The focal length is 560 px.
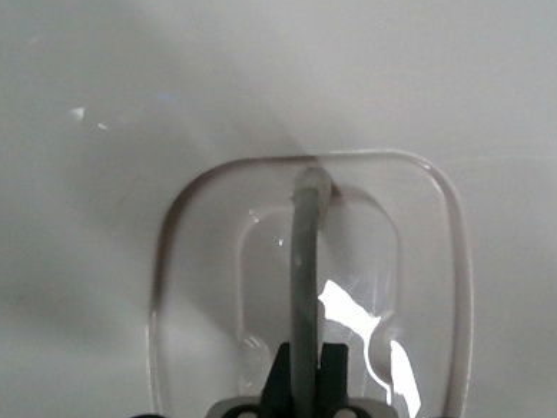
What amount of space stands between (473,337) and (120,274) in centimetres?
11.9

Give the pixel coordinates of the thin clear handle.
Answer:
(307, 251)

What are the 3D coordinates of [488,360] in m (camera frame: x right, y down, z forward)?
(0.075, 0.054, 0.194)

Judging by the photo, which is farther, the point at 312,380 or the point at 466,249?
the point at 466,249

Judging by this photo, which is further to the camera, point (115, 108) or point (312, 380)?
point (115, 108)

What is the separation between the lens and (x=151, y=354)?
0.586ft

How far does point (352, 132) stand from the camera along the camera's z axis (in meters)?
0.175

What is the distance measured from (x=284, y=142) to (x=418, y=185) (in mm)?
47

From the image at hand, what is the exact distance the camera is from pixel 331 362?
5.88 inches

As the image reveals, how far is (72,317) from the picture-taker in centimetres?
17.0

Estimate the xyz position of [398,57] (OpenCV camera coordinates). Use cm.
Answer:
(4.1, -5.1, 18.2)

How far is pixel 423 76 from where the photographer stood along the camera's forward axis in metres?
0.181

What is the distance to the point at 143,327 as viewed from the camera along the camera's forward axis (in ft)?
0.579

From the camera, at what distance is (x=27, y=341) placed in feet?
0.580

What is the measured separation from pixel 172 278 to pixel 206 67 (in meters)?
0.066

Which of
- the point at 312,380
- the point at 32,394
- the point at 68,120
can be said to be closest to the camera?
the point at 312,380

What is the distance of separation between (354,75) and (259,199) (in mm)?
51

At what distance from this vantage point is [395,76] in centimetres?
18.1
